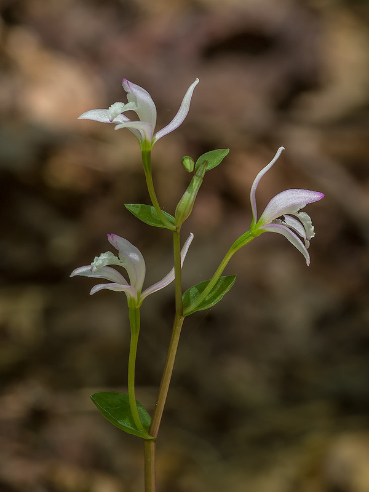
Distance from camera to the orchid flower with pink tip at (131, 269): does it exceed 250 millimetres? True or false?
false

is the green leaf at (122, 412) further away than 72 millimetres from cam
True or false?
true

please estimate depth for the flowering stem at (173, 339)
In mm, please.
approx. 133 millimetres

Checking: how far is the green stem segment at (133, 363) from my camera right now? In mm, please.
approx. 138 millimetres

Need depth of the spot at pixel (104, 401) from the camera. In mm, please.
approx. 141 millimetres

